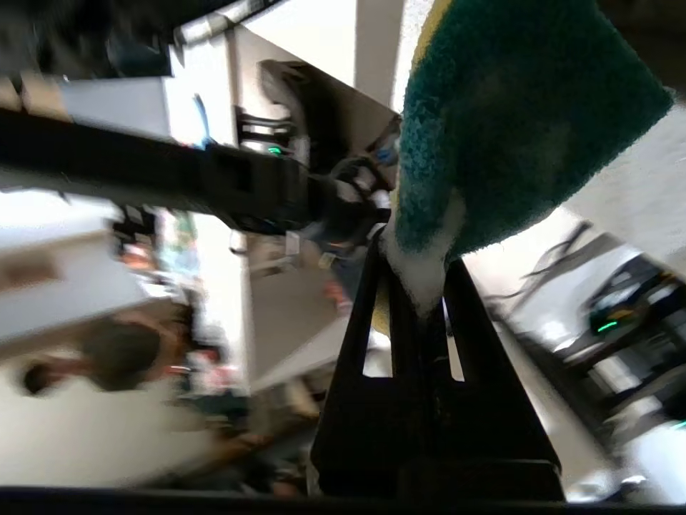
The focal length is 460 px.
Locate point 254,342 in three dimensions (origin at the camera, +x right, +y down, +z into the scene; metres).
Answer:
(-0.309, 0.298, 1.629)

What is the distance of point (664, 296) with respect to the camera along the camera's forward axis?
906mm

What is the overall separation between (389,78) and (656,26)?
0.270 meters

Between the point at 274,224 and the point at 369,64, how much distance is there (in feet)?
0.705

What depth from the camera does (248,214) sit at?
50.9 centimetres

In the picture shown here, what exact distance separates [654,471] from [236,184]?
109.0 centimetres

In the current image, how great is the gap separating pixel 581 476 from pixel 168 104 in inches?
63.09

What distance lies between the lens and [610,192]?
317 millimetres

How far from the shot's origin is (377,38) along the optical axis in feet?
1.659

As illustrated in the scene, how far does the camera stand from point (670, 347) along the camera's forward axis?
88.6 centimetres

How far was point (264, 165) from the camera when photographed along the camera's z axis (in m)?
0.513

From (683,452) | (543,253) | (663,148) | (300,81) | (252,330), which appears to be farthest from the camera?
(300,81)

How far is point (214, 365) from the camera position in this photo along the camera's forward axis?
1.737 meters

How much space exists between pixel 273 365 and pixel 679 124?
159.8cm

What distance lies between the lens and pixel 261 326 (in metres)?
1.631

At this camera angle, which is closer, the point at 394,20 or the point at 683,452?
the point at 394,20

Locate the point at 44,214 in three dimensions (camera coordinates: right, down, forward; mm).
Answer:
(-1953, -284, 3090)

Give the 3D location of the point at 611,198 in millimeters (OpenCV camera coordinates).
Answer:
(192, -42, 317)

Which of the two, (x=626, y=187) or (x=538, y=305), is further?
(x=538, y=305)

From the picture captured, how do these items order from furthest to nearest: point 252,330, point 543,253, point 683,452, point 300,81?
point 300,81, point 252,330, point 543,253, point 683,452

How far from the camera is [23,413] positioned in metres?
3.289

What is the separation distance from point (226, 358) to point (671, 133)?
67.30 inches

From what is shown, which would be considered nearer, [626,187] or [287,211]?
[626,187]
